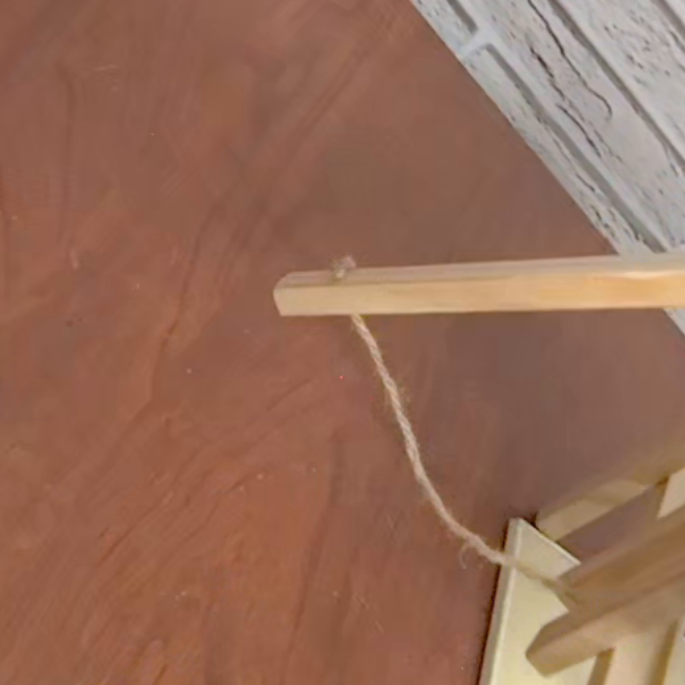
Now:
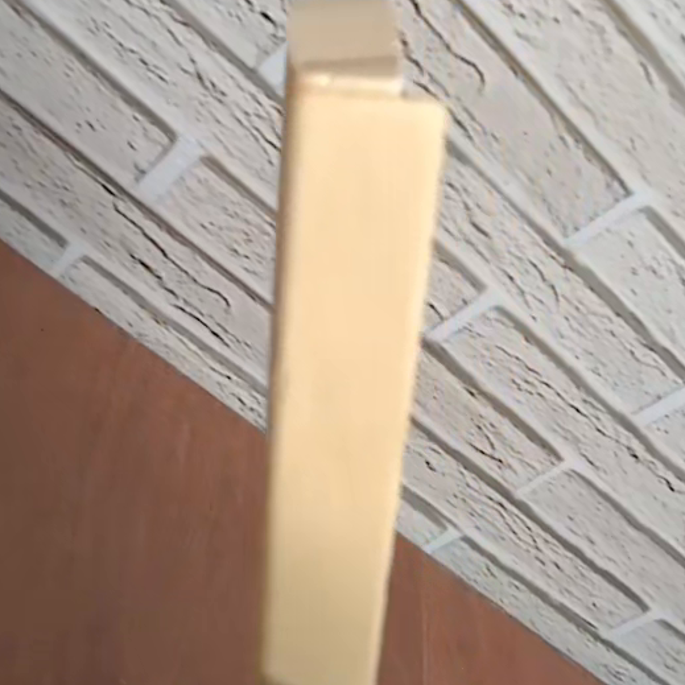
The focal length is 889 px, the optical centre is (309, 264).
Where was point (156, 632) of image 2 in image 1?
[500, 363]
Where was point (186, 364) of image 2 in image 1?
[555, 167]
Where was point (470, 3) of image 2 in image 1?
out of view
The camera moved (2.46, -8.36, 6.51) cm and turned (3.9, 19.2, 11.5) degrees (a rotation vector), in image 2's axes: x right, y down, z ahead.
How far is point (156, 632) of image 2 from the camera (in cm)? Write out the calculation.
Match in image 1: (500, 363)
Lens distortion: small, but non-square pixels can throw off triangulation
Estimated depth ≈ 41.4 cm
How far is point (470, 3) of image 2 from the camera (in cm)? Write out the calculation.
Match in image 1: out of view, so can't triangulate
Estimated depth ≈ 38.2 cm
